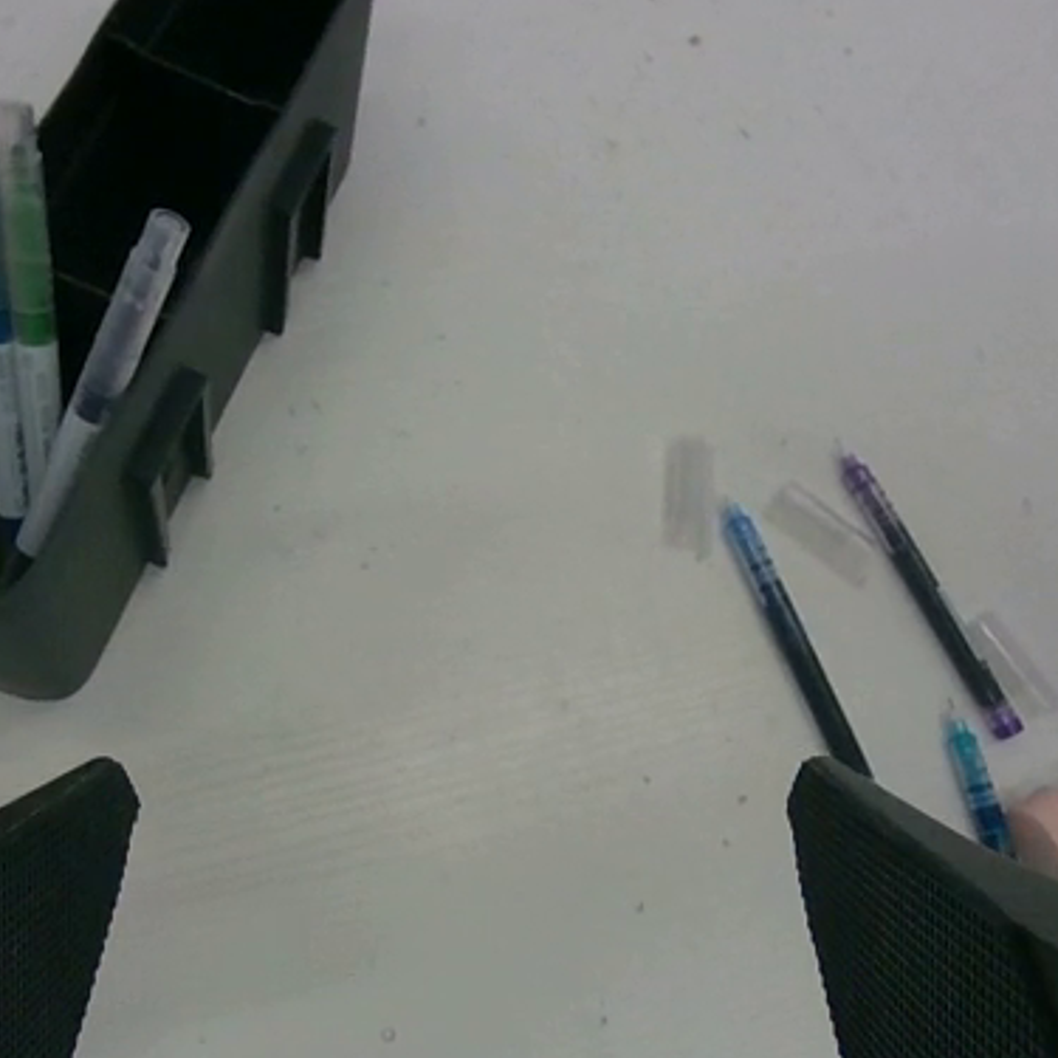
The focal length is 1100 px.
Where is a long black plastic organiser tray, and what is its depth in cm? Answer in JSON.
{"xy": [204, 108], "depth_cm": 28.8}
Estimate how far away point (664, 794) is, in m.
0.36
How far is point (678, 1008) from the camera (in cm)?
34.0
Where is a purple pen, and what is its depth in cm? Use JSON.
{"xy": [1002, 720], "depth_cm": 38.7}
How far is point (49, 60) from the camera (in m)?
0.38
